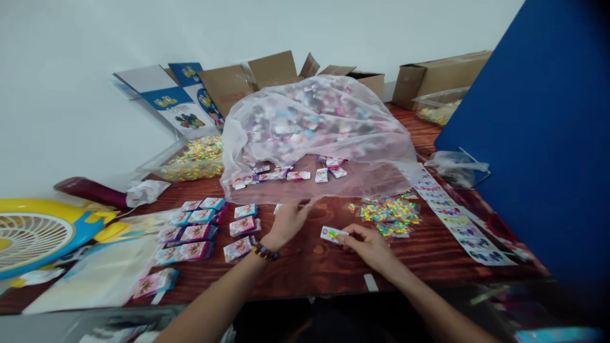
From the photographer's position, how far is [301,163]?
619mm

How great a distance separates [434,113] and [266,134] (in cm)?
81.5

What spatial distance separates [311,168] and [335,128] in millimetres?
269

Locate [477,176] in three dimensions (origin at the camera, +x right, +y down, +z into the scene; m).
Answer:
(0.436, 0.021, 0.386)

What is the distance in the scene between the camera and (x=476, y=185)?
395 millimetres

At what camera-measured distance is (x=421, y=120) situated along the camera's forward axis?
753 millimetres

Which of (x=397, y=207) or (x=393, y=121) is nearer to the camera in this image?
(x=397, y=207)

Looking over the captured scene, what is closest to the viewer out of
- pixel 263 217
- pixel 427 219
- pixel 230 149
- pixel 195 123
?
pixel 427 219

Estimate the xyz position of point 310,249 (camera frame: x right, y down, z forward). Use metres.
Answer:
(0.004, 0.243, 0.347)

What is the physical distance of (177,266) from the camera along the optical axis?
1.192 ft

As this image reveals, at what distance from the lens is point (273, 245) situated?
0.264m

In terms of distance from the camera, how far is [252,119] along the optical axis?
63.9 centimetres

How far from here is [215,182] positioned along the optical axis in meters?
0.599

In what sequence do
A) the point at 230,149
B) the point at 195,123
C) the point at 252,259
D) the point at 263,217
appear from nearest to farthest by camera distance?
1. the point at 252,259
2. the point at 263,217
3. the point at 230,149
4. the point at 195,123

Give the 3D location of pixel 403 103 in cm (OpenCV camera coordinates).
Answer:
(58.5, -54.7, 92.1)

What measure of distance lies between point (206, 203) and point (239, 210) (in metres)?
0.113

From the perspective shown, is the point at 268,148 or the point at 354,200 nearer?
the point at 354,200

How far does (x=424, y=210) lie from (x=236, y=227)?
0.480 meters

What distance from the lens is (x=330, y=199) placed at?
45.6cm

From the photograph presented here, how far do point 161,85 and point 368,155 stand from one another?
1.002 meters

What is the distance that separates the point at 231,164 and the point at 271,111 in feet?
1.181

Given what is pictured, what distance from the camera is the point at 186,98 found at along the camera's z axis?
73.0cm
